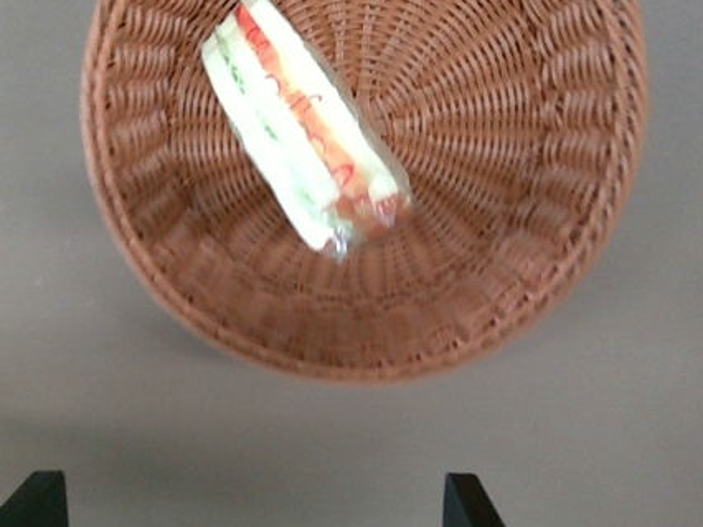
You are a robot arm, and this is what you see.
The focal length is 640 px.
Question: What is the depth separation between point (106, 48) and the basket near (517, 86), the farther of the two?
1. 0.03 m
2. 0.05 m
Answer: 2

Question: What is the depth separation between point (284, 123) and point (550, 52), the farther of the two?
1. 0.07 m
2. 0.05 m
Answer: 1

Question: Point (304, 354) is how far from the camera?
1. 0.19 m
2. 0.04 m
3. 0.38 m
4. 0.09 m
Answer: 3

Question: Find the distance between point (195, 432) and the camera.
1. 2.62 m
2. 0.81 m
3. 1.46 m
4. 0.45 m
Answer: 4

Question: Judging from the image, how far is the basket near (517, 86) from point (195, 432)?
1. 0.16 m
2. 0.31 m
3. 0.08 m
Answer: 2

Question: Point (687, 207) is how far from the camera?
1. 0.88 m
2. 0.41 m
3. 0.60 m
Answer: 2

